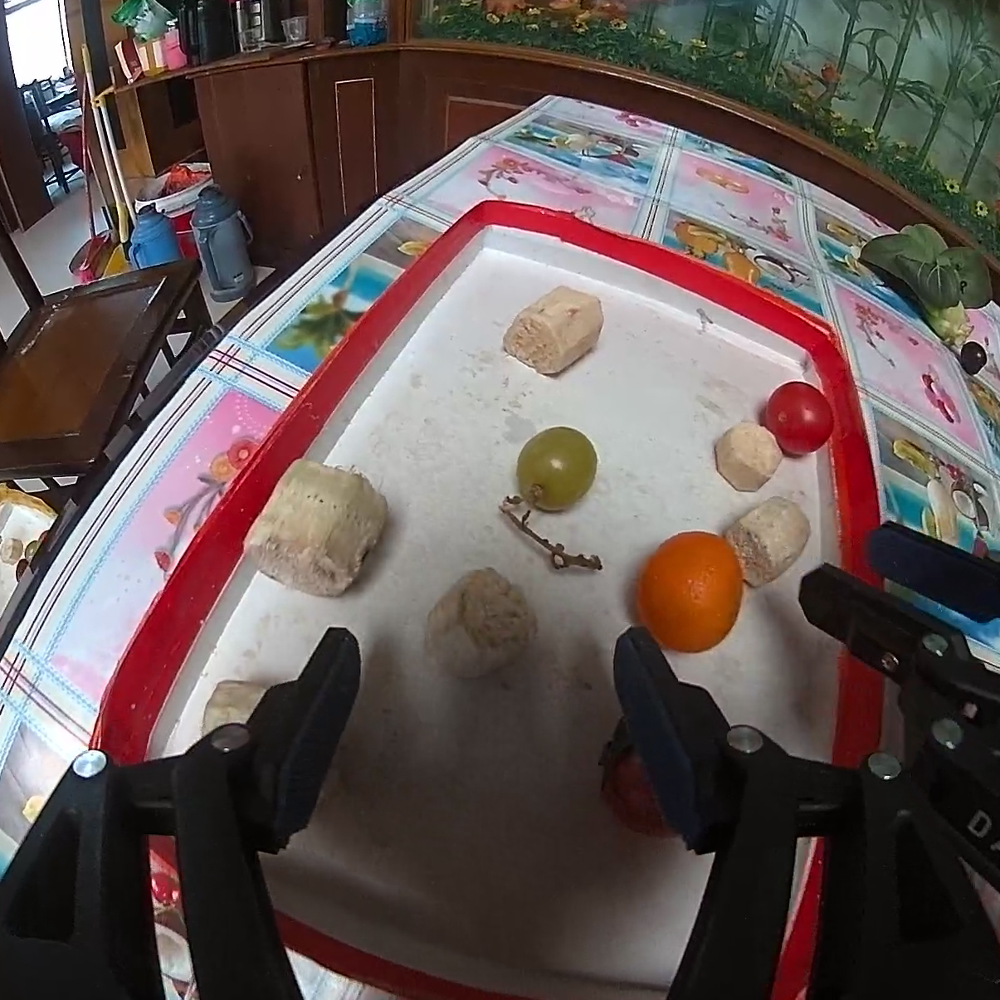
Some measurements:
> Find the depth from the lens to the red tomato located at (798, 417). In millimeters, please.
177 mm
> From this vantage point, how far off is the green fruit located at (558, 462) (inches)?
6.1 in
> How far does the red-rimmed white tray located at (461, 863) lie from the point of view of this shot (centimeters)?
11.0 cm
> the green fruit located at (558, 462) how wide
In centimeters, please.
2.6 cm
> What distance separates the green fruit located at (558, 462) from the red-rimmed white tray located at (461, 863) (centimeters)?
11.9 cm
